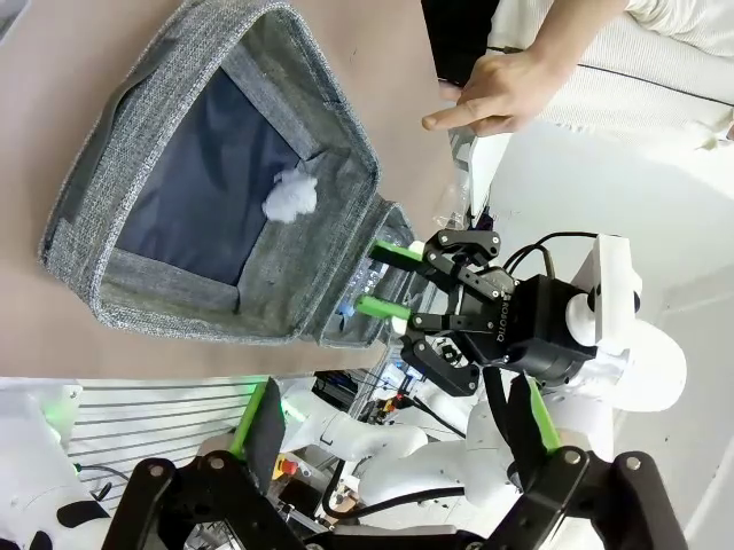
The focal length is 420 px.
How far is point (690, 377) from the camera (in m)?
2.27
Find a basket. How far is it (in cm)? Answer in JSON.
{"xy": [124, 172], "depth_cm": 19.3}
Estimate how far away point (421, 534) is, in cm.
8.5
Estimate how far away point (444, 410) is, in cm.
210.7
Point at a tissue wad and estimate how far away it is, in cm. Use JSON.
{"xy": [289, 195], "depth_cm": 44.7}
